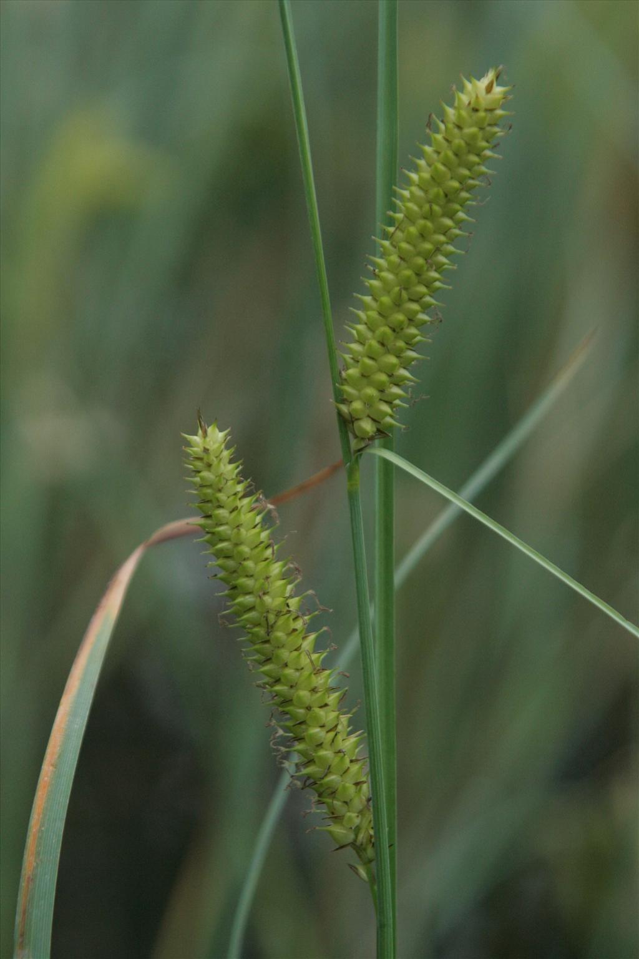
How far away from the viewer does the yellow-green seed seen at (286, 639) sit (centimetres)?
15.0

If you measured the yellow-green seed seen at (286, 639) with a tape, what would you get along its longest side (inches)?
2.0

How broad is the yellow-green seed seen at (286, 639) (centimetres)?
0.8

